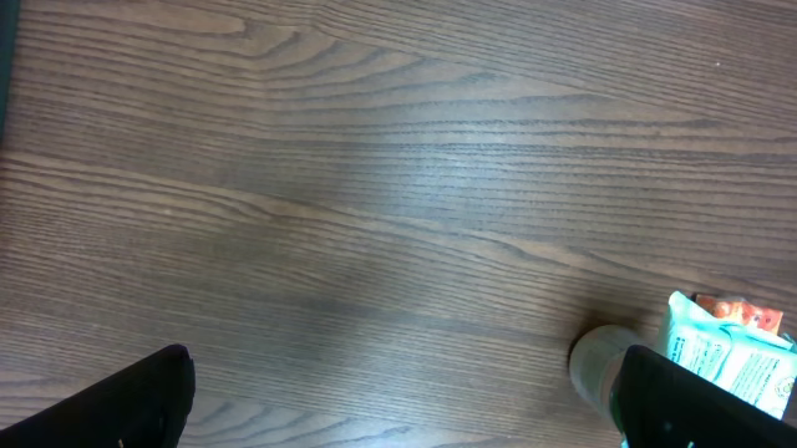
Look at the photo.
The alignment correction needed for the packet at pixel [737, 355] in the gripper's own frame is 18.4 cm to the right and 8.7 cm down.
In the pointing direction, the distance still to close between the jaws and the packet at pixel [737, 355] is 9.4 cm.
